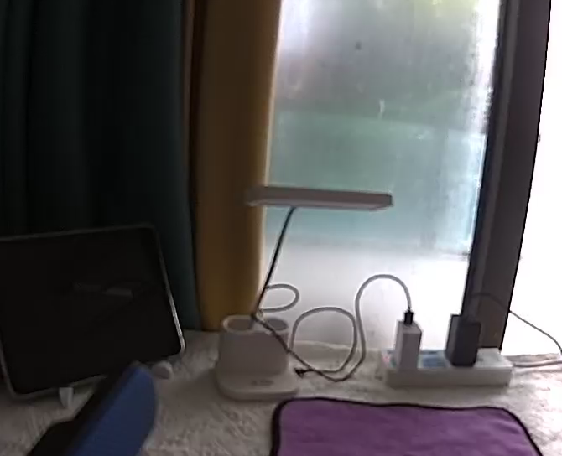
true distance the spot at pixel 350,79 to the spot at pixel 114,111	14.9 inches.
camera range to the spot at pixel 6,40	23.7 inches.
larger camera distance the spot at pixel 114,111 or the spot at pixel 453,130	The spot at pixel 453,130.
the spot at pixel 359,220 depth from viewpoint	33.9 inches.
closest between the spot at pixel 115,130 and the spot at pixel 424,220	The spot at pixel 115,130.
